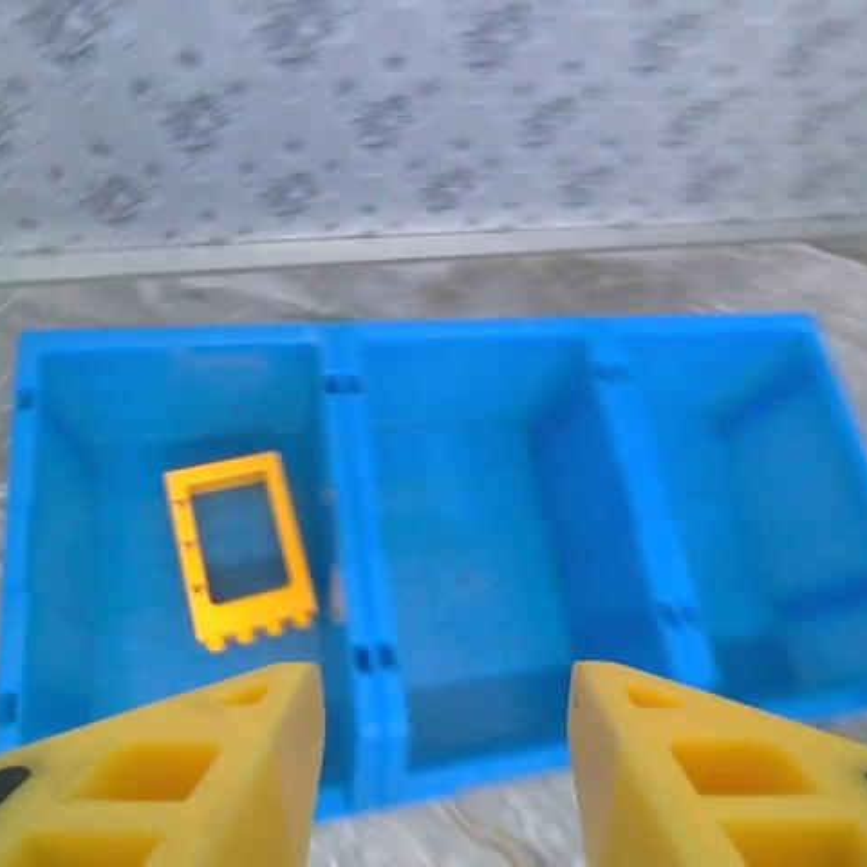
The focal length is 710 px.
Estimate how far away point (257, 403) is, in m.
0.406
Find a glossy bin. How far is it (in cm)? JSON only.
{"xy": [481, 340], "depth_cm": 39.1}
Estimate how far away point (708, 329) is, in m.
0.428
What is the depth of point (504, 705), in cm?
42.0
